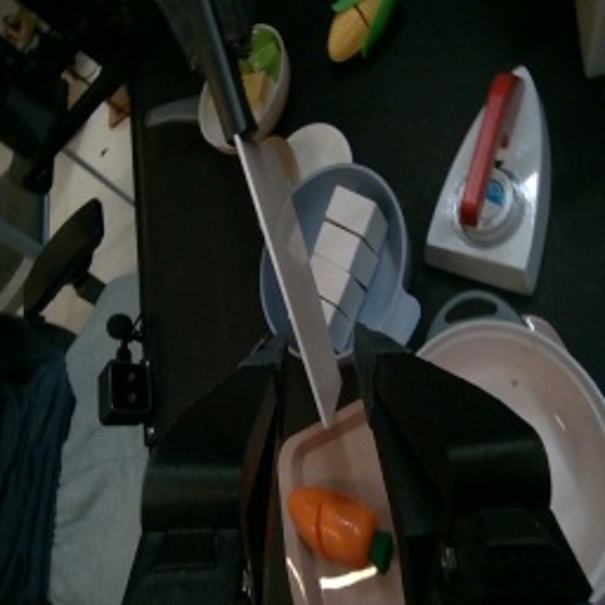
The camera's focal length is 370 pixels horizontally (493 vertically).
[request] Guess the length of the carrot at (329, 521).
[A] 1.1 inches [B] 3.0 inches [C] 0.6 inches [D] 1.8 inches
[reply] B
[request] Who's farther from the camera here, the carrot at (329, 521) or the iron at (485, 166)?
[A] the iron [B] the carrot
[reply] B
